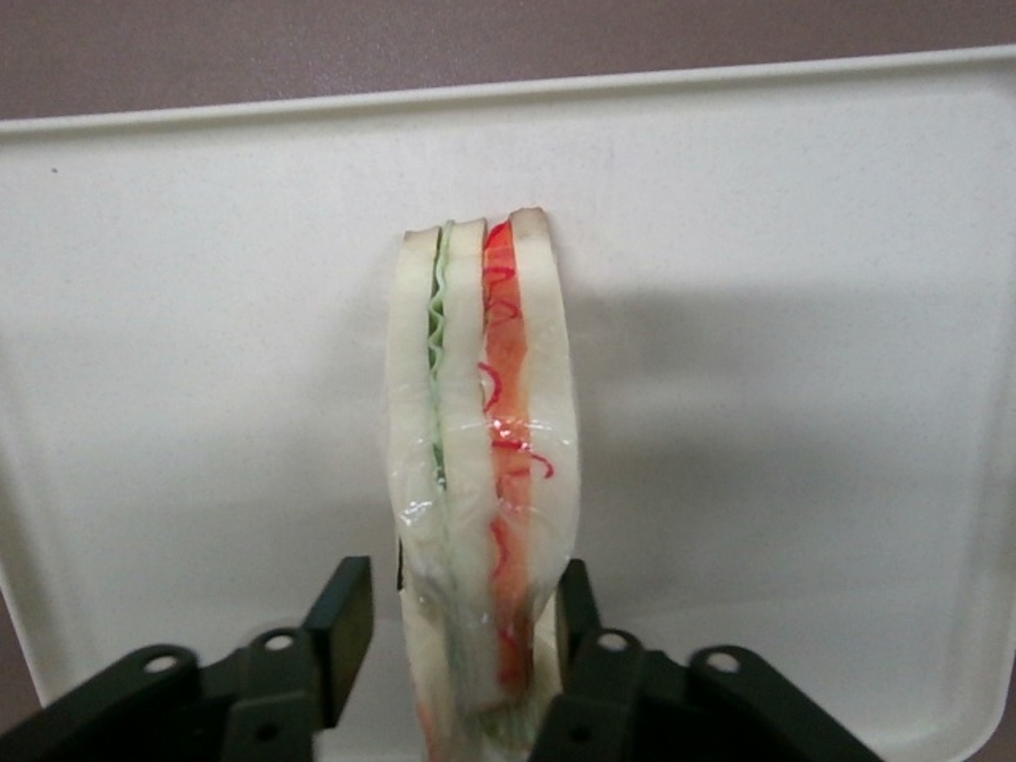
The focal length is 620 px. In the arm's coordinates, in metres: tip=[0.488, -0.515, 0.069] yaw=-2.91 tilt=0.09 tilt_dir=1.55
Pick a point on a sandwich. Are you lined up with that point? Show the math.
Sandwich: at (484, 462)
Where the gripper would land: (466, 586)
Gap right in the picture ~ 0.007 m
Gap up in the picture ~ 0.040 m
Picture right, in the arm's axes = (cos(yaw), sin(yaw)) = (cos(-2.91), sin(-2.91)) = (-0.973, -0.230)
Picture up, in the arm's axes = (-sin(yaw), cos(yaw)) = (0.230, -0.973)
Move = gap right * picture right + gap up * picture up = 0.007 * (-0.973, -0.230) + 0.040 * (0.230, -0.973) = (0.002, -0.041) m
New position = tip + move = (0.488, -0.515) + (0.002, -0.041) = (0.490, -0.556) m
Distance to move = sqrt(0.002**2 + (-0.041)**2) = 0.041 m
Lined up (within 0.02 m)? 0.041 >= 0.02, so no
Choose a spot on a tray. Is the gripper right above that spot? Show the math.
Tray: at (792, 319)
Where the gripper would land: (466, 586)
Gap right in the picture ~ 0.106 m
Gap up in the picture ~ 0.061 m
Picture right, in the arm's axes = (cos(yaw), sin(yaw)) = (cos(-2.91), sin(-2.91)) = (-0.973, -0.230)
Picture up, in the arm's axes = (-sin(yaw), cos(yaw)) = (0.230, -0.973)
Move = gap right * picture right + gap up * picture up = 0.106 * (-0.973, -0.230) + 0.061 * (0.230, -0.973) = (-0.089, -0.084) m
New position = tip + move = (0.488, -0.515) + (-0.089, -0.084) = (0.399, -0.599) m
Distance to move = sqrt((-0.089)**2 + (-0.084)**2) = 0.122 m
Lined up (within 0.02 m)? 0.122 >= 0.02, so no
